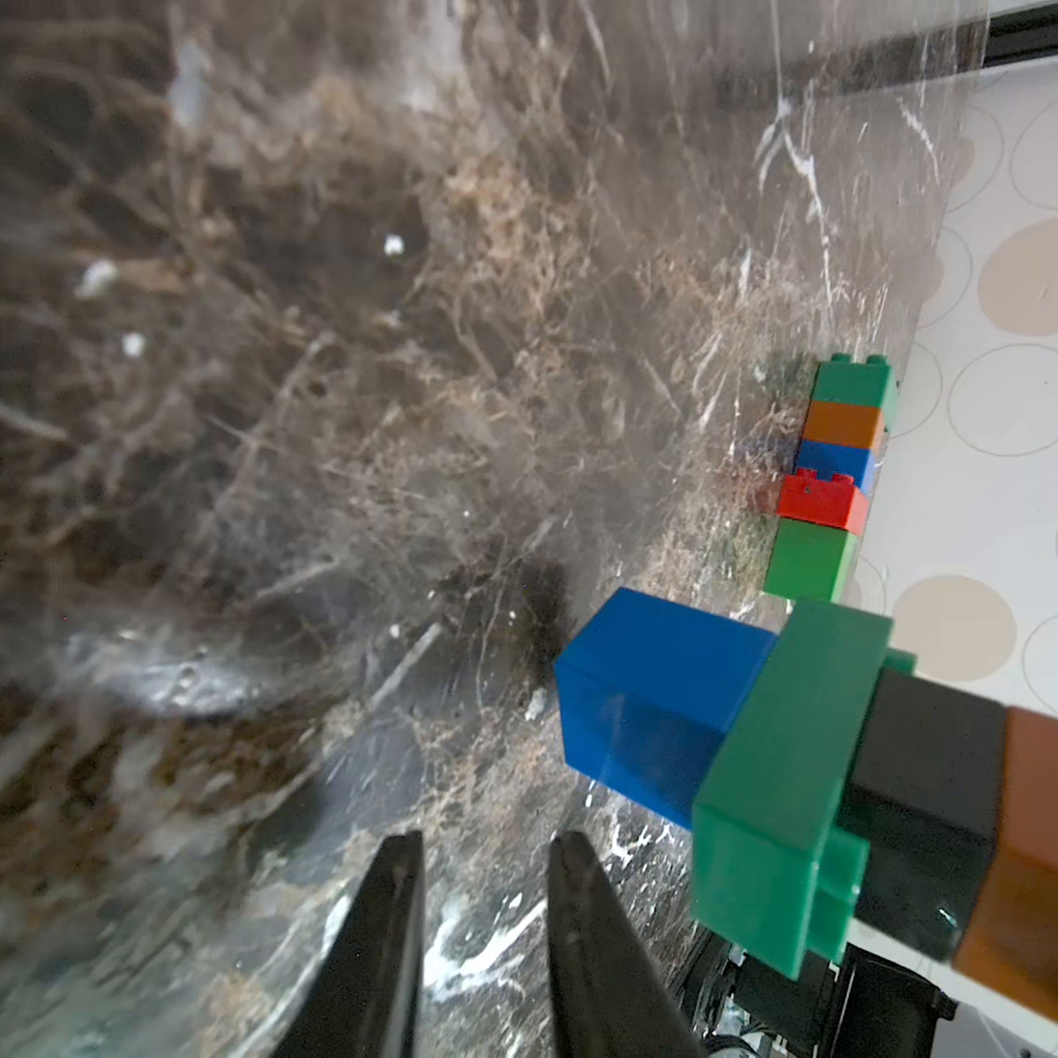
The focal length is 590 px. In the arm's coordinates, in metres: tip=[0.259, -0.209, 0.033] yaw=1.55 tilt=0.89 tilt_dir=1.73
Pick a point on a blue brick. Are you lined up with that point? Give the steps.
Blue brick: pixel (658, 670)
Where the gripper would land if lowered vertically: (380, 791)
Gap right in the image ≈ 0.052 m
Gap up in the image ≈ 0.011 m
Image right, in the arm's axes = (cos(yaw), sin(yaw)) = (cos(1.55), sin(1.55)) = (0.021, 1.000)
Image up, in the arm's axes = (-sin(yaw), cos(yaw)) = (-1.000, 0.021)
Move = gap right * image right + gap up * image up = 0.052 * (0.021, 1.000) + 0.011 * (-1.000, 0.021) = (-0.010, 0.052) m
Goal = tip + move = (0.259, -0.209) + (-0.010, 0.052) = (0.249, -0.157) m
Length of the move = sqrt((-0.010)^2 + 0.052^2) = 0.053 m
Lined up (within 0.02 m)? 0.053 >= 0.02, so no
